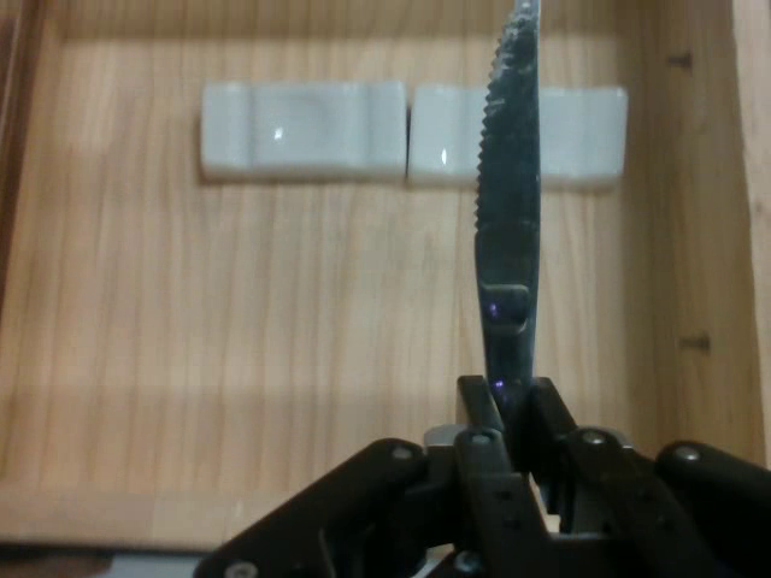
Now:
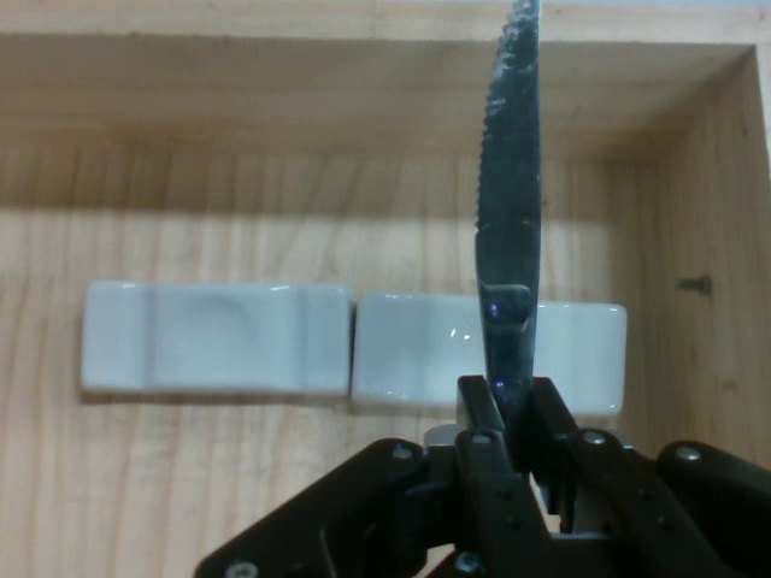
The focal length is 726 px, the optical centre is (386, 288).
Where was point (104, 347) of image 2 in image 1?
[216, 136]
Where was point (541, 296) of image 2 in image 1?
[563, 93]
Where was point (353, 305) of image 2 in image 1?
[409, 97]
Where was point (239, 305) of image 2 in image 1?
[318, 101]
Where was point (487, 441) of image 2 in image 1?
on the gripper
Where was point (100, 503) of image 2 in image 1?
[218, 258]
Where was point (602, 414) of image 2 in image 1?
[610, 178]
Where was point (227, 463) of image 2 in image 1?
[312, 228]
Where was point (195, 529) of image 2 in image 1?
[291, 276]
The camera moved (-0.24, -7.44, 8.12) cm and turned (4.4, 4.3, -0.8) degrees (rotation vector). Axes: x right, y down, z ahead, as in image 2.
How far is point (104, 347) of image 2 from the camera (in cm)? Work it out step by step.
In image 1: (216, 136)
Lens distortion: small
With the camera's turn undone = (216, 136) rotated by (-4.4, -4.3, 0.8) degrees = (162, 188)
Disparity in y = 188 - 347 = -159 px
Pixels from centre = 188 - 288 = -100 px
Depth = (focal length * move down - pixels from centre * move ahead) / disparity = (726 * (-7.44) - (-100) * 8.12) / (-159) = (-5401.44 - (-812)) / (-159) = -4589.44 / (-159) = 28.9 cm
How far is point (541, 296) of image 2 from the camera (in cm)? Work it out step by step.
In image 1: (563, 93)
Lens distortion: small
With the camera's turn undone = (563, 93) rotated by (-4.4, -4.3, 0.8) degrees = (506, 156)
Disparity in y = 156 - 296 = -140 px
Pixels from centre = 156 - 288 = -132 px
Depth = (focal length * move down - pixels from centre * move ahead) / disparity = (726 * (-7.44) - (-132) * 8.12) / (-140) = (-5401.44 - (-1071.84)) / (-140) = -4329.6 / (-140) = 30.9 cm
